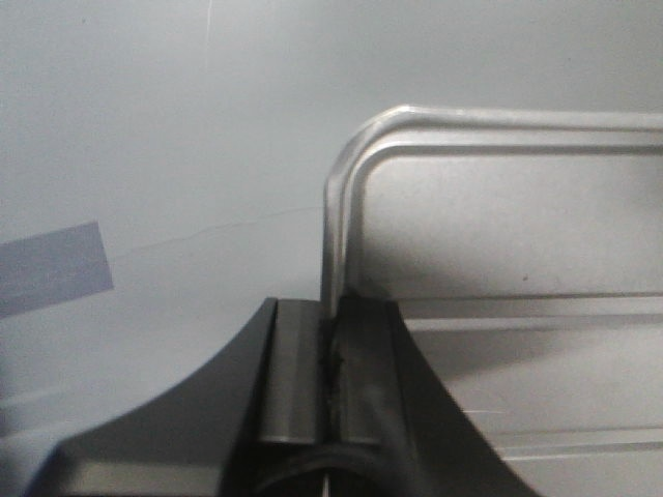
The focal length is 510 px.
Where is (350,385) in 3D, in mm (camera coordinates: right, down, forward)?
(5, 26, 84)

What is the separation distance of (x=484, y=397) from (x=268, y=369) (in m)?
0.083

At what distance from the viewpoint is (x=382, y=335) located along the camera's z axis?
3.91 inches

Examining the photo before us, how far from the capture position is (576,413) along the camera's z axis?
15.5 cm

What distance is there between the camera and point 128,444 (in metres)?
0.060

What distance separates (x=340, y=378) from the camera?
0.087 meters

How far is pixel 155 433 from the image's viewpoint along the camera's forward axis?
6.5cm

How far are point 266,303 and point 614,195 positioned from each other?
0.091 meters

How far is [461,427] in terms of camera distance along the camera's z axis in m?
0.074

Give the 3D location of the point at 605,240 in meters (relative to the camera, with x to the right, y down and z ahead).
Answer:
(0.073, 0.004, 0.132)

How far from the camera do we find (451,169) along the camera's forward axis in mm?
125

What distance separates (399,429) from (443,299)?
64mm

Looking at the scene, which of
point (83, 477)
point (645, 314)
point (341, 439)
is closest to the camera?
point (83, 477)

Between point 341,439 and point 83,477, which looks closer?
point 83,477

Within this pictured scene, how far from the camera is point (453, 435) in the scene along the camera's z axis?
7.1 centimetres

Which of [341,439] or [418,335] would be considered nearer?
[341,439]

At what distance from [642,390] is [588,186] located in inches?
2.71

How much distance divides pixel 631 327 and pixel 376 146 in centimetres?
9.1

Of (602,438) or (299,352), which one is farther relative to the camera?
(602,438)

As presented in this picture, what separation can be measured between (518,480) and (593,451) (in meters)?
0.117

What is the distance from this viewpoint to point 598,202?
0.130 metres

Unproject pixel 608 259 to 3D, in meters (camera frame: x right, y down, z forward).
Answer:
(0.075, 0.009, 0.133)

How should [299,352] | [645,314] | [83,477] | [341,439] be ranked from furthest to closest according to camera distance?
[645,314]
[299,352]
[341,439]
[83,477]
